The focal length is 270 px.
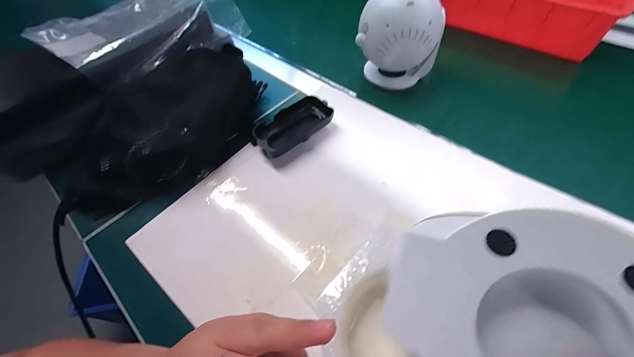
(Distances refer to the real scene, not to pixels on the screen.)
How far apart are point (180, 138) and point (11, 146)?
7.49 inches

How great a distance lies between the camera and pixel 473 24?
1.601 ft

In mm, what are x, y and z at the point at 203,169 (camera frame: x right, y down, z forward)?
(-151, -11, 362)

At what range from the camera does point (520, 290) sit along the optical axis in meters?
0.116

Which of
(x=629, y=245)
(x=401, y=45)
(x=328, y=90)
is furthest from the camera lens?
(x=328, y=90)

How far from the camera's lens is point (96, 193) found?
1.064 ft

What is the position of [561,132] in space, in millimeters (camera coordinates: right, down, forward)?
(345, -65, 386)

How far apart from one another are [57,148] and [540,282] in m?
0.485

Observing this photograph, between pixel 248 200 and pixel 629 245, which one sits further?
pixel 248 200

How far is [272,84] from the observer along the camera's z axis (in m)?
0.450

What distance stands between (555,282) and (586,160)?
337 mm

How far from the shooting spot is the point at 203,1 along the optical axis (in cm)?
40.7

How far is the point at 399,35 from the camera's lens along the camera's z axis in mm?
379

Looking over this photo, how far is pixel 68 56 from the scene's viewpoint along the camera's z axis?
359 mm

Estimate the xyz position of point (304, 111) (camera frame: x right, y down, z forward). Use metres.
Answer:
(-0.018, -0.096, 0.393)

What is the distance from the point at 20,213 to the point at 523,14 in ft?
2.724

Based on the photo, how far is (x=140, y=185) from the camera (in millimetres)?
328

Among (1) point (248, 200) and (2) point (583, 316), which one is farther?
(1) point (248, 200)

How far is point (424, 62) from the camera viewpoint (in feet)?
1.386

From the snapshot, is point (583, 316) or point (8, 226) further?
point (8, 226)

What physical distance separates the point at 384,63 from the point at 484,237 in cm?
37.2

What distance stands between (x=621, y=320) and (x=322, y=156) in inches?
12.18

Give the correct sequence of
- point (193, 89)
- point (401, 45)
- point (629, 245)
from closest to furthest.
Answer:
1. point (629, 245)
2. point (193, 89)
3. point (401, 45)
